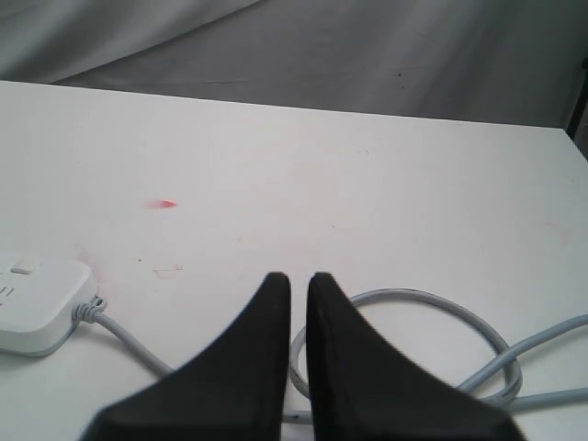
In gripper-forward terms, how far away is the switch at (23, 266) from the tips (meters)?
0.203
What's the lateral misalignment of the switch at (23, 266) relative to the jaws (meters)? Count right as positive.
-0.199
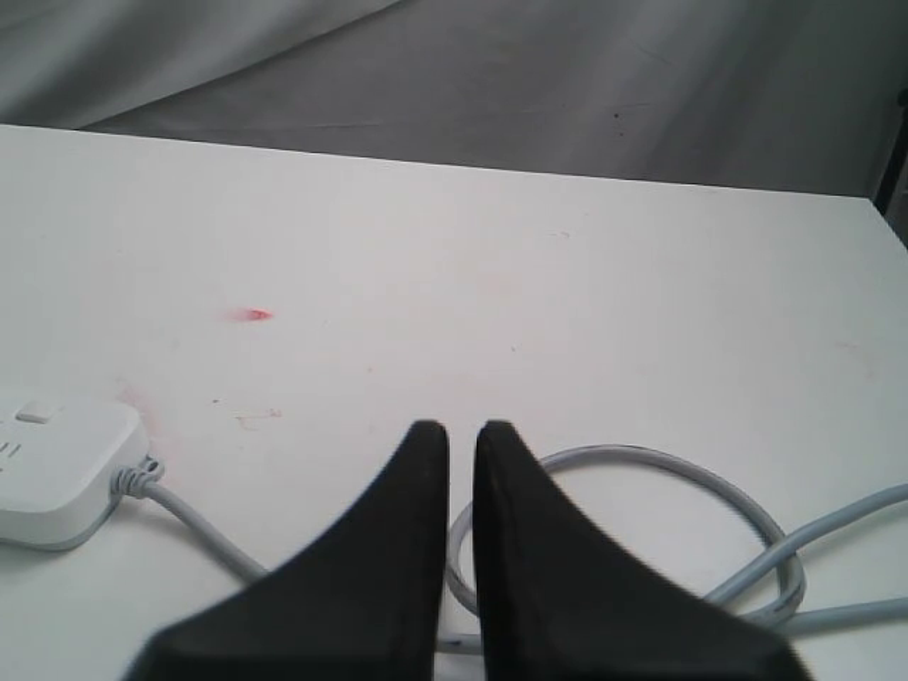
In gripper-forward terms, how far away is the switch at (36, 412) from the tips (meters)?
0.203
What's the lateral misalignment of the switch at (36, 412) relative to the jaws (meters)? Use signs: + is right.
-0.199
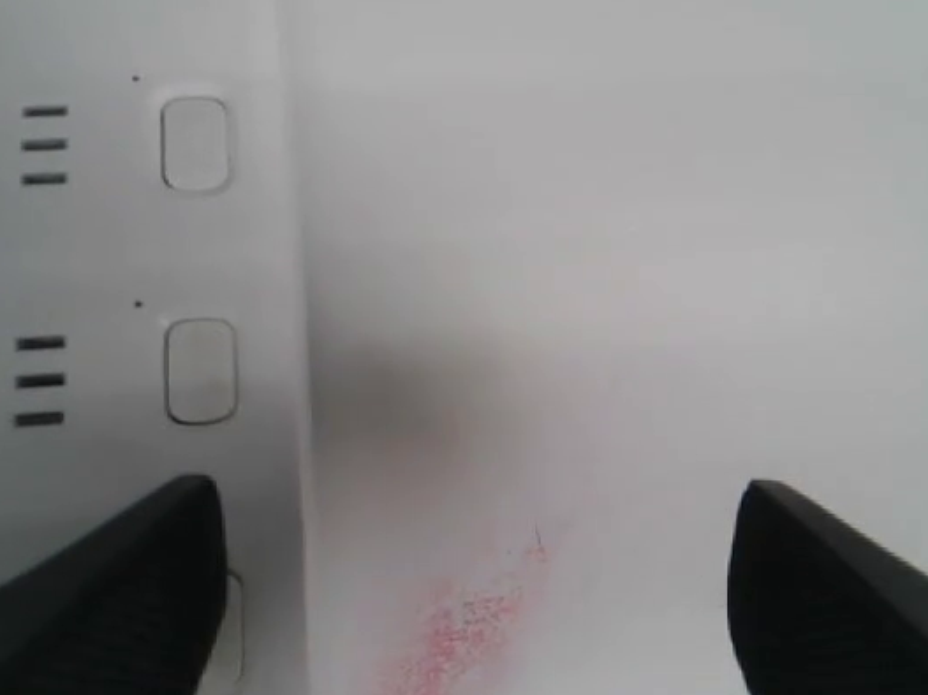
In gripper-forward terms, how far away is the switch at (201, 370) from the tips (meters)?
0.037
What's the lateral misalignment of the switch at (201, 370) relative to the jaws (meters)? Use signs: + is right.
-0.046
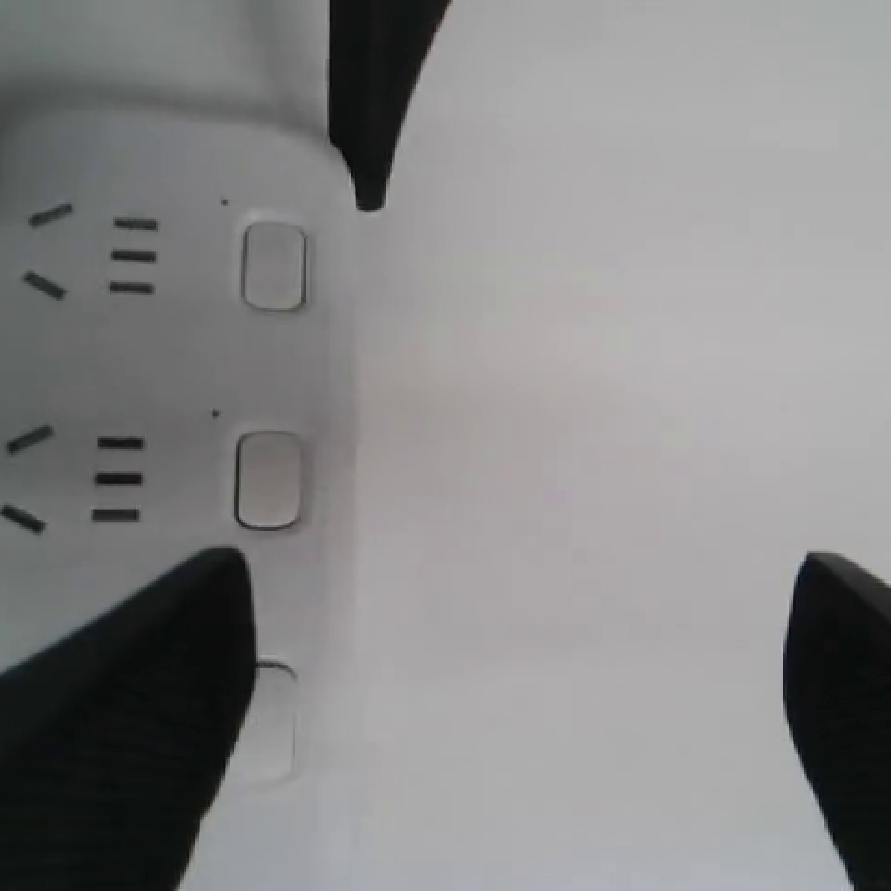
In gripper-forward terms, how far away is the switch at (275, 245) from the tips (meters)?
0.077
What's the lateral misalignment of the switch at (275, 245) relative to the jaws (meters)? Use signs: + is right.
-0.046
